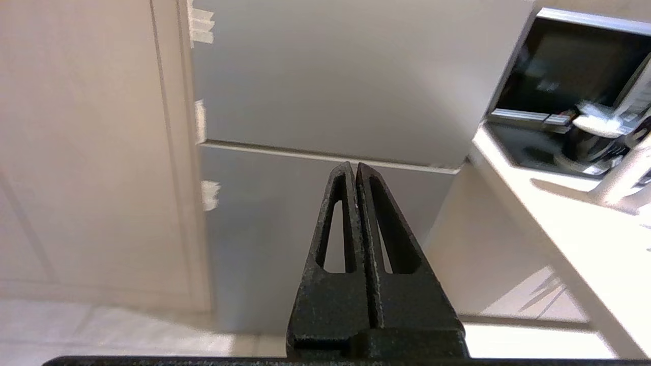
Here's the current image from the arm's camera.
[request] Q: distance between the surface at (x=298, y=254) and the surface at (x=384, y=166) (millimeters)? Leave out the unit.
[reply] 362
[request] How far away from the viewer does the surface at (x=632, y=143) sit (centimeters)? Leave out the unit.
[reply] 62.4
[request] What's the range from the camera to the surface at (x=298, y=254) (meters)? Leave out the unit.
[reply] 0.930
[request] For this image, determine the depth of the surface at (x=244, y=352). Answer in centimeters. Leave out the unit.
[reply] 106.6
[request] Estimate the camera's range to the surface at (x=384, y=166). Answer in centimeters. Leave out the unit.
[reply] 76.2
